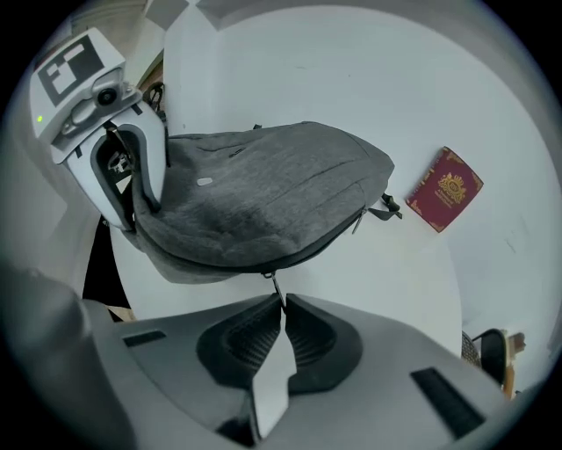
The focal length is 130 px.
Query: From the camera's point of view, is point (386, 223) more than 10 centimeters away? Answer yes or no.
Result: yes
